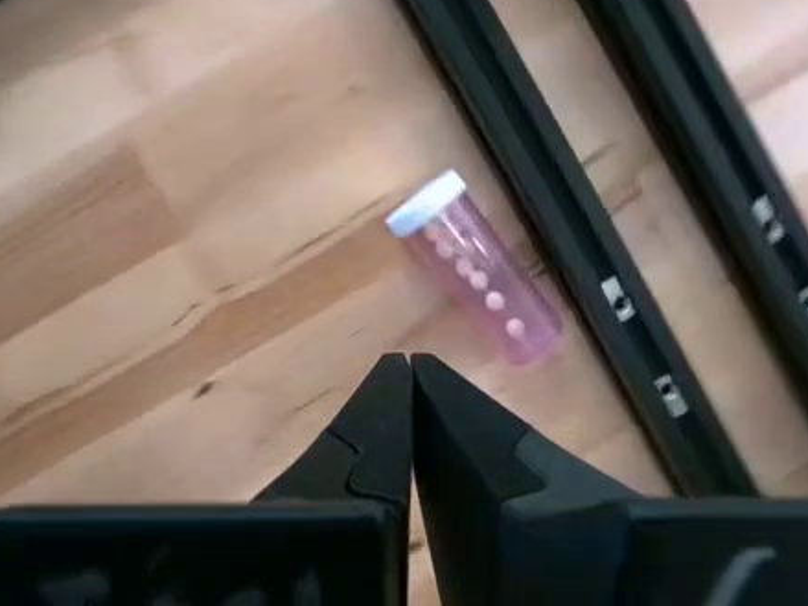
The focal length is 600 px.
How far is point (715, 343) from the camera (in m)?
0.209
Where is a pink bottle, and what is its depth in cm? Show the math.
Location: (440, 225)
Edges: (416, 192), (548, 351)
Span in the image = √((548 − 416)² + (351 − 192)²) = 207 px
Actual span ≈ 7.2 cm
Distance = focal length × actual span / span in the image = 600 × 7.2 / 207 = 20.9 cm
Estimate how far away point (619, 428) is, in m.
0.209
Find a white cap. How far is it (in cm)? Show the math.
Location: (444, 188)
Edges: (392, 233), (458, 177)
Span in the image = √((458 − 392)² + (233 − 177)²) = 87 px
Actual span ≈ 3.0 cm
Distance = focal length × actual span / span in the image = 600 × 3.0 / 87 = 20.7 cm
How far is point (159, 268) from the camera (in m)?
0.201
